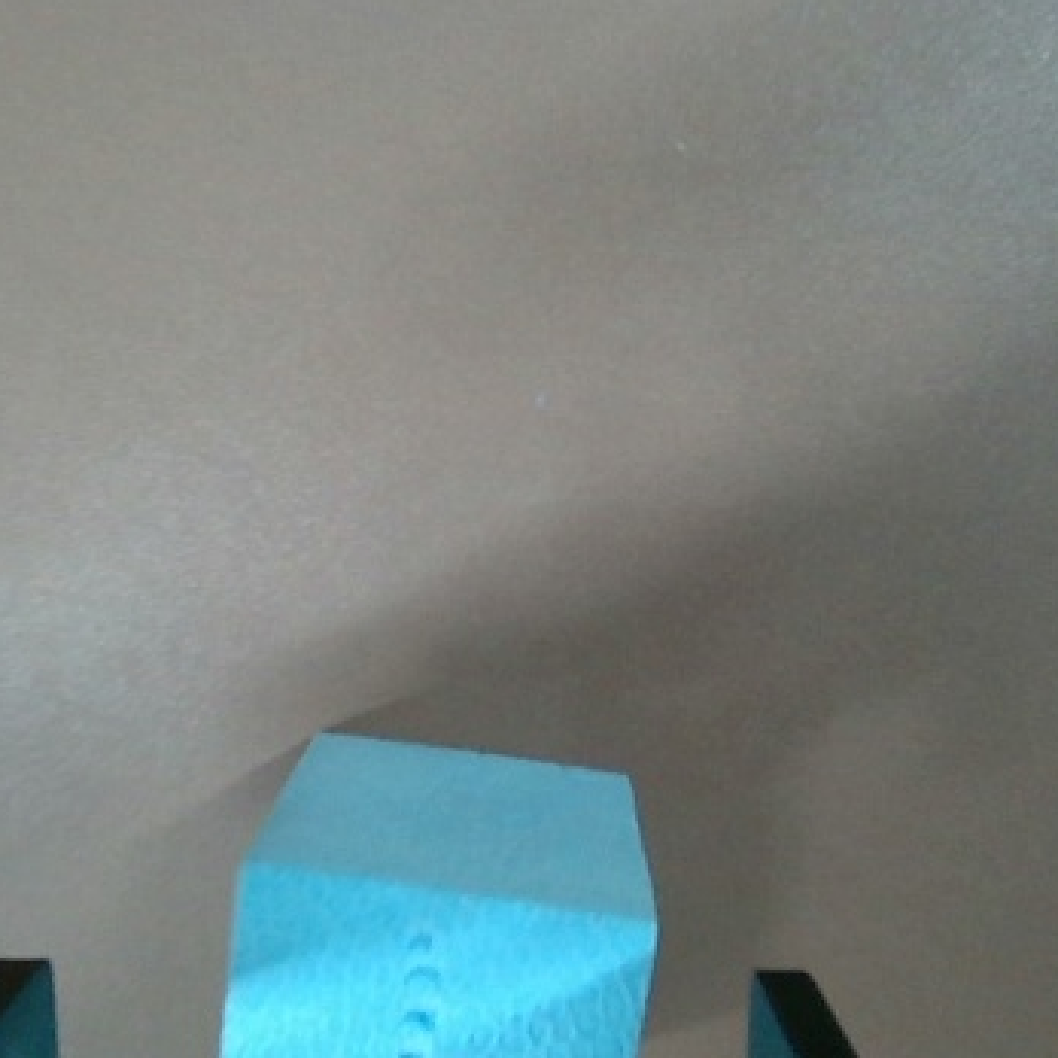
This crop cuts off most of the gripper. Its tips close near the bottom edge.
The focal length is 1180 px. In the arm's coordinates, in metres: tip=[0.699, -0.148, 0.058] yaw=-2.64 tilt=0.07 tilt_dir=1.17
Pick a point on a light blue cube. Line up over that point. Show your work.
Light blue cube: at (445, 937)
Going straight down, the gripper lands at: (405, 1021)
Gap right in the image ≈ 0.006 m
Gap up in the image ≈ 0.013 m
Image right, in the arm's axes = (cos(yaw), sin(yaw)) = (cos(-2.64), sin(-2.64)) = (-0.877, -0.481)
Image up, in the arm's axes = (-sin(yaw), cos(yaw)) = (0.481, -0.877)
Move = gap right × image right + gap up × image up = 0.006 × (-0.877, -0.481) + 0.013 × (0.481, -0.877) = (0.001, -0.014) m
Target = tip + move = (0.699, -0.148) + (0.001, -0.014) = (0.700, -0.162) m
Length of the move = √(0.001² + (-0.014)²) = 0.014 m
Lined up before moving (within 0.02 m)? 0.014 < 0.02, so yes
